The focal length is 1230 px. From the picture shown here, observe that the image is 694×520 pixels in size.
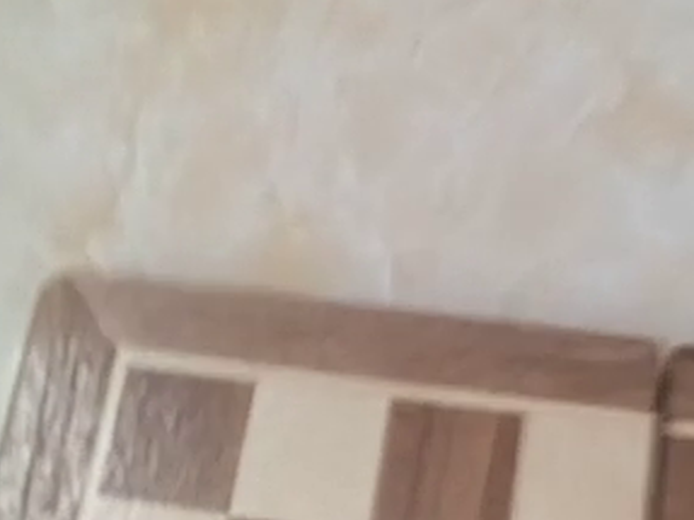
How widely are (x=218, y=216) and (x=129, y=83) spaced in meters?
0.051

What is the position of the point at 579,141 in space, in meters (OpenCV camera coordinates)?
(0.059, -0.031, 0.313)

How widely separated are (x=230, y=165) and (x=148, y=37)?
50 mm

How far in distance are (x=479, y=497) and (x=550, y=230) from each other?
0.080 meters

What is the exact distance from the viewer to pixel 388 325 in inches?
10.69

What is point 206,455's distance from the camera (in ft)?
0.870

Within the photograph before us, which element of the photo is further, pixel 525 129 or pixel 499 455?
pixel 525 129

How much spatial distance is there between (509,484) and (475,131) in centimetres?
10.3

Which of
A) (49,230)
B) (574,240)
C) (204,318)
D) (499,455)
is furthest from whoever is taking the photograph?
(49,230)

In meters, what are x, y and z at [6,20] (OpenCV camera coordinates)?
(-0.100, -0.070, 0.355)

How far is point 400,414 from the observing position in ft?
0.861

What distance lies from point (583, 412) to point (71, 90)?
172mm

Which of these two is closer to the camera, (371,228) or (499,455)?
(499,455)

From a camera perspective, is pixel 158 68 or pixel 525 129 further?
pixel 158 68

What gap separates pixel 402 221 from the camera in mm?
310

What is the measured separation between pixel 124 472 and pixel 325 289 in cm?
7.0

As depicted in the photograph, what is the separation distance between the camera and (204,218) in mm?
318

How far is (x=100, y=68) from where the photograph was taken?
343 mm

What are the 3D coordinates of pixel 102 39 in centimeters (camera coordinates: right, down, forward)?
(-6.9, -6.2, 34.7)

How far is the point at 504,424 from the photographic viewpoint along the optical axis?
258 mm

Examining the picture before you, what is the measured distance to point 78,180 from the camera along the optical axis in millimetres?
328

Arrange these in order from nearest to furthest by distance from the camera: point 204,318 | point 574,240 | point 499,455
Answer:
point 499,455, point 204,318, point 574,240

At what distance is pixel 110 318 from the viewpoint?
0.927 feet
